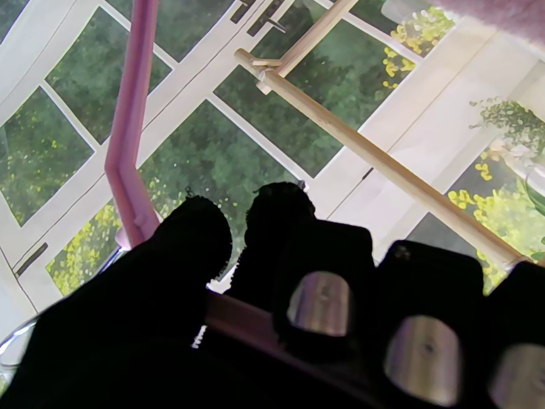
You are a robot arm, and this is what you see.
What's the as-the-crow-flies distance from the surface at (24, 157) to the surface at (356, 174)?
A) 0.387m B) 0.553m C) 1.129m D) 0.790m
B)
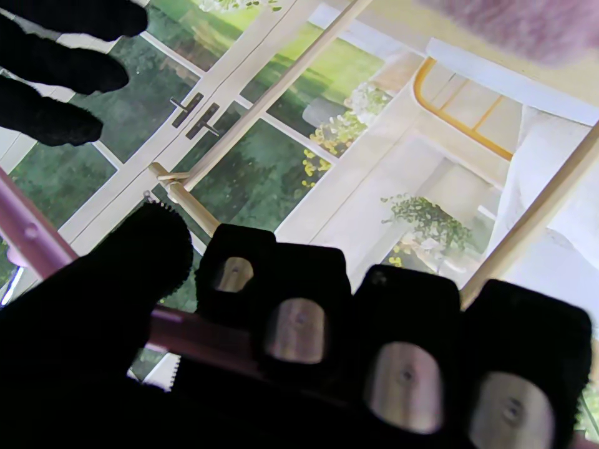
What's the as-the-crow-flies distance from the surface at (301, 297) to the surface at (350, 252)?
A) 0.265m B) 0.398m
B)
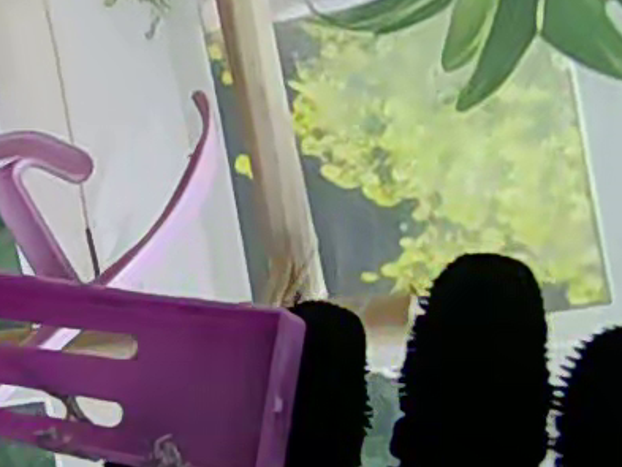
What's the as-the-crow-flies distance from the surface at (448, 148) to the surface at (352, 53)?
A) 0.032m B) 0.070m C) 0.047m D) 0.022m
B)
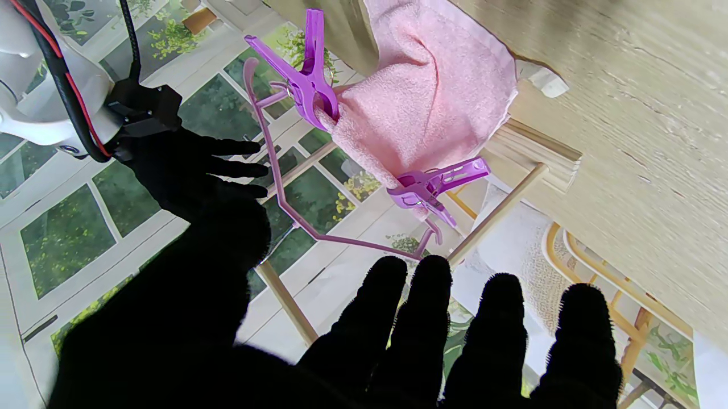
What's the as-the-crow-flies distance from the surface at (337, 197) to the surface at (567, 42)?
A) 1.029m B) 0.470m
B)
